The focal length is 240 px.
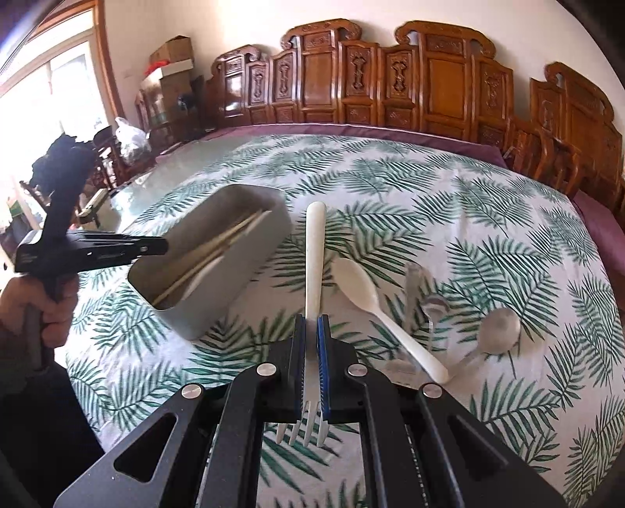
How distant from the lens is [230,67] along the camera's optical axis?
126.0 centimetres

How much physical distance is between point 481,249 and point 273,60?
1.612 metres

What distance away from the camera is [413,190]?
364 millimetres

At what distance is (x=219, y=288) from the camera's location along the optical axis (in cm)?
22.3

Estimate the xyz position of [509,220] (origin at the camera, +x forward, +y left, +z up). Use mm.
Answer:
(287, -321, 71)

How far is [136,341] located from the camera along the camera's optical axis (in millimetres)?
218

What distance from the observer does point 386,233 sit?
290 mm

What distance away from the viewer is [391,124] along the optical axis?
1028 mm

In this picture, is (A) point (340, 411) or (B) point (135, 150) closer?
(A) point (340, 411)

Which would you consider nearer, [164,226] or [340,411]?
[340,411]

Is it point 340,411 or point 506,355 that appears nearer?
point 340,411

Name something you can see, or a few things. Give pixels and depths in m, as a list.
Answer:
- metal tin (219, 297): 0.226 m
- white plastic fork (315, 266): 0.137 m
- steel spoon (498, 332): 0.162 m

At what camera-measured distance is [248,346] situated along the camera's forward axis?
0.685ft

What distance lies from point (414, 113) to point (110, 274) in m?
1.306

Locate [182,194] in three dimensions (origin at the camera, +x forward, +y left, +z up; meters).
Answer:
(0.475, 0.292, 0.158)

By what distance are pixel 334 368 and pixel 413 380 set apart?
0.124m

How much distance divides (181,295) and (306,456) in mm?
224

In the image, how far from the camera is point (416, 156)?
471 millimetres
